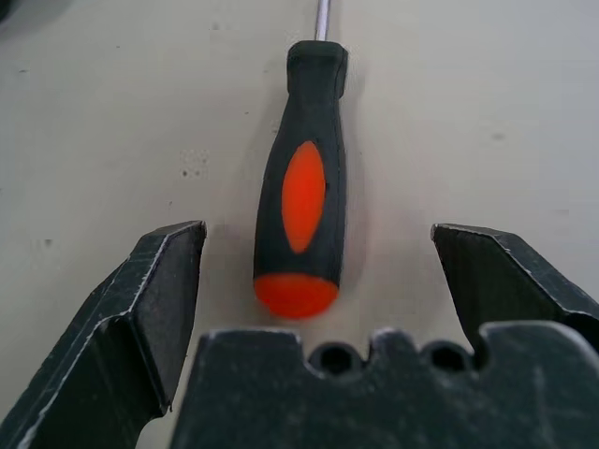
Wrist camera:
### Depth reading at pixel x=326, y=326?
10.7 cm

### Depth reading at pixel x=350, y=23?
15.5 cm

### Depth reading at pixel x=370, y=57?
14.8 cm

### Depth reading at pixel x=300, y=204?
10.5 cm

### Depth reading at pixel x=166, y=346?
6.9 cm

